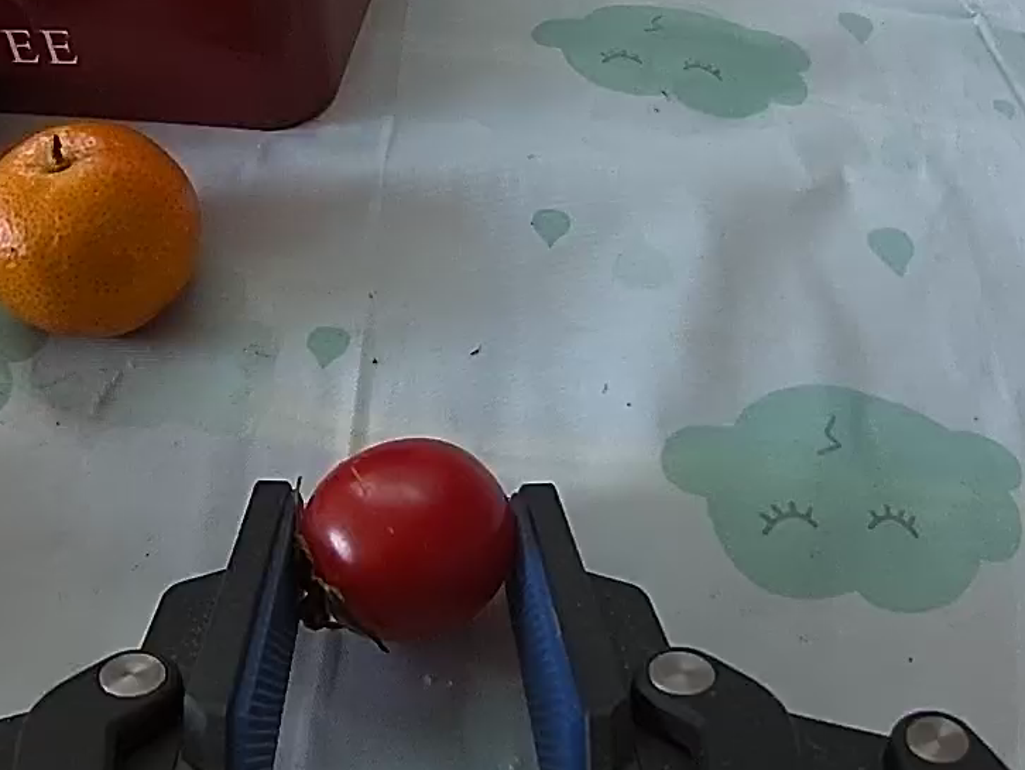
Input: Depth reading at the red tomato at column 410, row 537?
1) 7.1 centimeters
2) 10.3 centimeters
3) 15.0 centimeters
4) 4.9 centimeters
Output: 2) 10.3 centimeters
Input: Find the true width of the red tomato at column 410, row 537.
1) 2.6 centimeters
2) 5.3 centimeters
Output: 1) 2.6 centimeters
